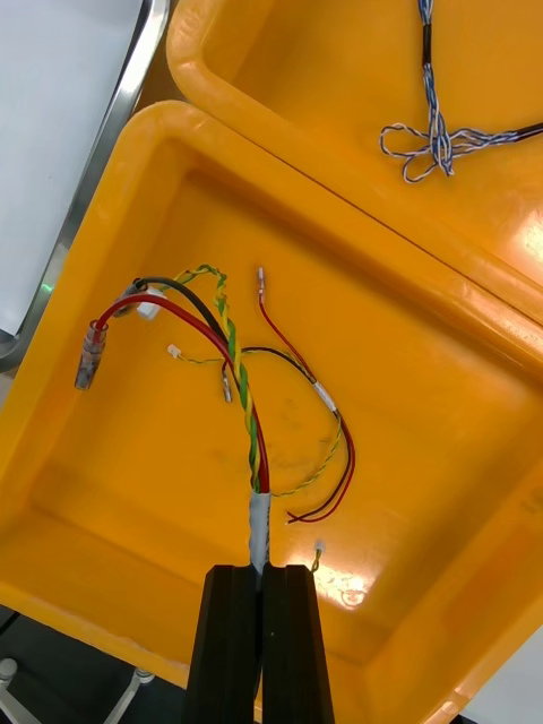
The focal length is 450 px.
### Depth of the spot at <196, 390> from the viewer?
30.0 cm

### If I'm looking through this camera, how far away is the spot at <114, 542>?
33.5 cm

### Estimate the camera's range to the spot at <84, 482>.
32.2 cm

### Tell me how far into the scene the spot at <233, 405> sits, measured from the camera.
30.2 cm

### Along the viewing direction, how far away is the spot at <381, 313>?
28.3 cm

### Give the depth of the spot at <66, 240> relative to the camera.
27.4 cm

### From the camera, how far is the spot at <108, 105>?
25.3 cm

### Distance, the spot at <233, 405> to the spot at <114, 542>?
14.5 cm

